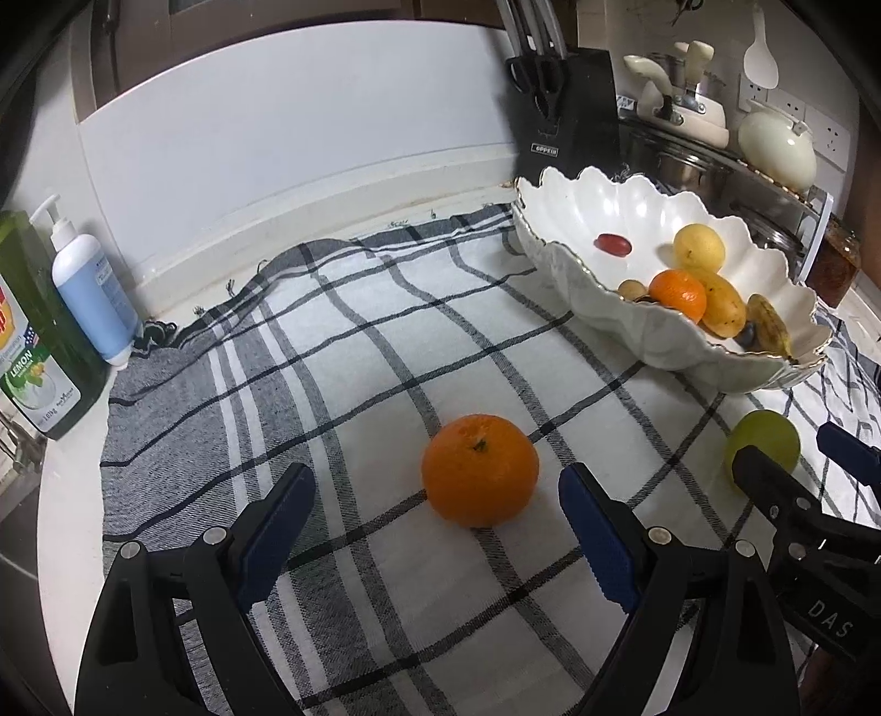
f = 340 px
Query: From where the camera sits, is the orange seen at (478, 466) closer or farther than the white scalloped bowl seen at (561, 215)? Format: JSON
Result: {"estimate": "closer"}
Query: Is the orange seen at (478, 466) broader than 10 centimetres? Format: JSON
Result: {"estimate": false}
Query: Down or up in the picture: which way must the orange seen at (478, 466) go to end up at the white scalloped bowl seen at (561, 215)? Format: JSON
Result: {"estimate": "up"}
